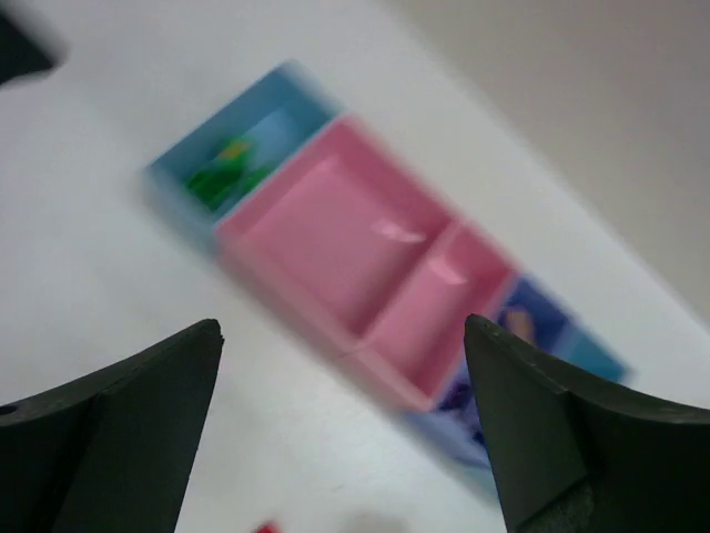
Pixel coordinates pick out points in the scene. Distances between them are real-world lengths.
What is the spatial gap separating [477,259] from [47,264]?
0.398m

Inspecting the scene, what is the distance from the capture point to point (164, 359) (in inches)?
4.17

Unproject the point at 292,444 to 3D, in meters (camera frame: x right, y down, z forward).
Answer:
(-0.058, 0.156, 0.389)

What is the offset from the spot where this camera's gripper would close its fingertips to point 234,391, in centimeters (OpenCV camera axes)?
(-10.4, 8.9, 24.0)

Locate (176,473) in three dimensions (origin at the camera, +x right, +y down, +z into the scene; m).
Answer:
(-0.046, 0.052, 0.111)

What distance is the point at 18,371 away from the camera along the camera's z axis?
34.6 cm

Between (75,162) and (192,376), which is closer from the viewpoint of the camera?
(192,376)

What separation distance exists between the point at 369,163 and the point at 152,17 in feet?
0.997

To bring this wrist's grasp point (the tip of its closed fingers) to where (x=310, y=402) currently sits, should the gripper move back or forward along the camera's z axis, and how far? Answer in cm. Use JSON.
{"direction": "forward", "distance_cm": 25.6}

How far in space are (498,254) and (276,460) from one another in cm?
28.2

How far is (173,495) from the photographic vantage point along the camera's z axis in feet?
0.358

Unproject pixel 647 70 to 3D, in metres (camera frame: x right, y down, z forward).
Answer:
(0.274, -0.188, 0.410)

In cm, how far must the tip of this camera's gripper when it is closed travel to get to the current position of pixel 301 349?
28.0

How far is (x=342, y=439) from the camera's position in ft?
1.324

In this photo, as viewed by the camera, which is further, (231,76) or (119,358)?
(231,76)

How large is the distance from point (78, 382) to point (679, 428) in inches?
4.14

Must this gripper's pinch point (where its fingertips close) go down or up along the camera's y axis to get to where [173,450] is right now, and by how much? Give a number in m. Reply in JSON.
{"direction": "down", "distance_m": 0.026}

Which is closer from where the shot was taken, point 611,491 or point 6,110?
point 611,491

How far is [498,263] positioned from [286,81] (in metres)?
0.281

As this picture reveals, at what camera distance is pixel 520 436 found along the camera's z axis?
98 mm

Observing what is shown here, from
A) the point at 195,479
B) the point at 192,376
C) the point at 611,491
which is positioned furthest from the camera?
the point at 195,479

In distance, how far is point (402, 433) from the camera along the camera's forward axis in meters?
0.422

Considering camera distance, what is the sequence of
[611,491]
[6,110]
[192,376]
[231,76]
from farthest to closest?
[231,76] → [6,110] → [192,376] → [611,491]

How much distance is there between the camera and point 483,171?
1.842 feet

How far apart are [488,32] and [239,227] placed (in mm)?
345

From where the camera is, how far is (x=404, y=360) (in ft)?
1.452

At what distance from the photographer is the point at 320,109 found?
1.472ft
